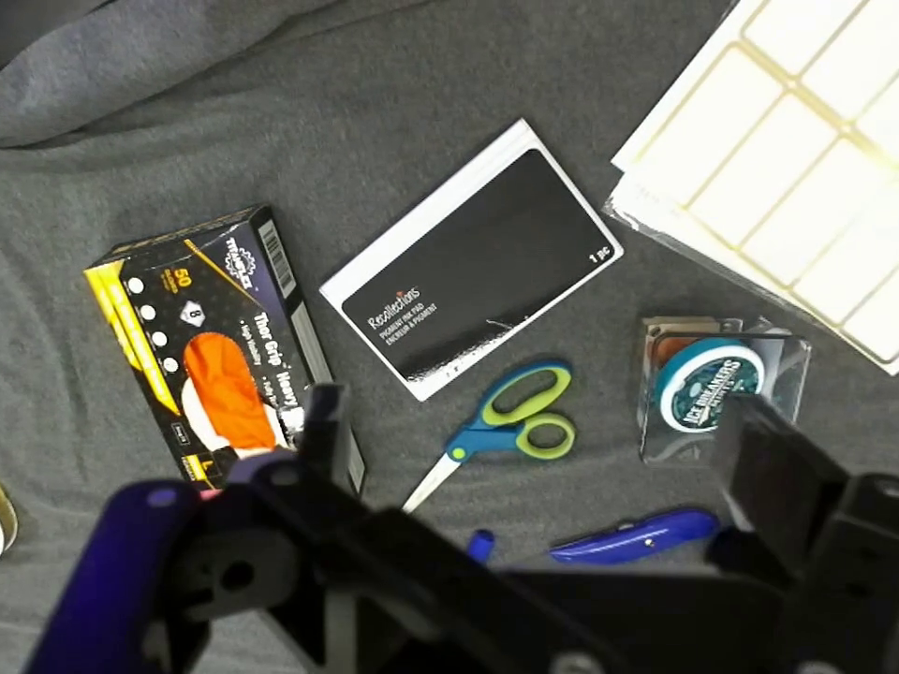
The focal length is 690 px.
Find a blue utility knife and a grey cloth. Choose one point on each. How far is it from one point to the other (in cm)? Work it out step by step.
Blue utility knife: pixel (636, 539), depth ≈ 59.5 cm
Grey cloth: pixel (94, 178), depth ≈ 51.7 cm
Offset in the image plane ≈ 52.4 cm
Depth offset = 59.5 − 51.7 = 7.8 cm
Distance = √(offset in the image plane² + depth offset²) = √(52.4² + 7.8²) = 53.0 cm
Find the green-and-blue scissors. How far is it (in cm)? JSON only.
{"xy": [486, 438], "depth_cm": 57.2}
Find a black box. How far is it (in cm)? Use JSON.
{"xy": [224, 341], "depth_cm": 50.1}
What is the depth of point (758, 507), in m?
0.143
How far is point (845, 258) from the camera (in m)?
0.508
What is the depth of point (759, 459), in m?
0.142
